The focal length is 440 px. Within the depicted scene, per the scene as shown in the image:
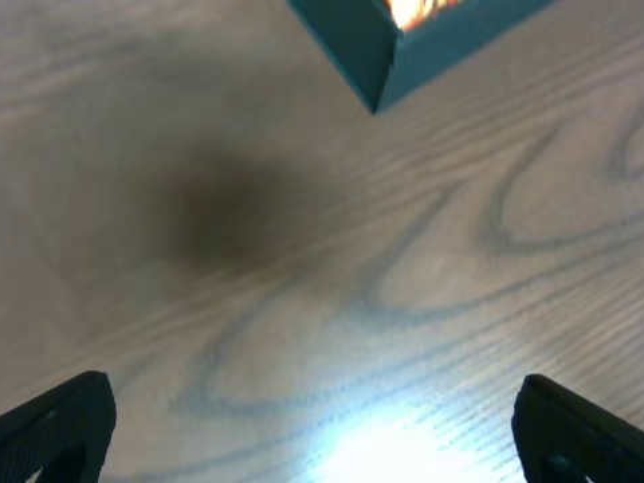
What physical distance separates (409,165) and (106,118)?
201 mm

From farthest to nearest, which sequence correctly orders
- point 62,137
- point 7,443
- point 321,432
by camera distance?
point 62,137 → point 321,432 → point 7,443

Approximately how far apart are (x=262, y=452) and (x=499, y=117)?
0.26 m

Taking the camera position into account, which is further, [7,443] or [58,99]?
[58,99]

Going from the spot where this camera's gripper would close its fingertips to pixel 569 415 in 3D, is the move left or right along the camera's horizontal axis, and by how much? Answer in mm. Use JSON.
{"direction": "right", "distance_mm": 47}

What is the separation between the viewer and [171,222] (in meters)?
0.27

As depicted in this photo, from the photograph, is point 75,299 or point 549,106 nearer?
point 75,299

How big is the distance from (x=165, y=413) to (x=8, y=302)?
0.12 m

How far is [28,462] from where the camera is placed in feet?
0.22

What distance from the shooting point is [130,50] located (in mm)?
291

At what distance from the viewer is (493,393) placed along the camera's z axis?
0.26 meters

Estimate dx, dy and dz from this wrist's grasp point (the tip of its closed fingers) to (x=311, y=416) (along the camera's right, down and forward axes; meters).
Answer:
(-0.003, 0.068, 0.158)

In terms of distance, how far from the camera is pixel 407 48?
0.23m

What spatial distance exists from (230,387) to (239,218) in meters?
0.10

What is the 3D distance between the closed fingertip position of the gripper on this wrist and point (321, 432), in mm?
174

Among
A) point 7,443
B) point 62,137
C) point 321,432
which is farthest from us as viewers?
point 62,137

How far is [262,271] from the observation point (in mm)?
267

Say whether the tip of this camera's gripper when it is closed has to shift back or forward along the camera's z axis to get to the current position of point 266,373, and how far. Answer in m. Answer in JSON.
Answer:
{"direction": "forward", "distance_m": 0.161}

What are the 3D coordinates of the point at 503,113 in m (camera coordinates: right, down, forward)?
(0.121, -0.085, 0.292)

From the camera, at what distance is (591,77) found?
29.9 centimetres

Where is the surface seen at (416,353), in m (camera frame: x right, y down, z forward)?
(0.056, 0.067, 0.261)

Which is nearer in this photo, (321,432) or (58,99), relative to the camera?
(321,432)

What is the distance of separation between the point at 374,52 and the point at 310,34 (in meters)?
0.07

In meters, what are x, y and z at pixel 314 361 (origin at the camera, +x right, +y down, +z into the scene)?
(-0.004, 0.071, 0.258)

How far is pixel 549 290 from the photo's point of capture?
27.1cm

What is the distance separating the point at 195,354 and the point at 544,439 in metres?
0.21

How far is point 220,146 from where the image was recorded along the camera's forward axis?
281 mm
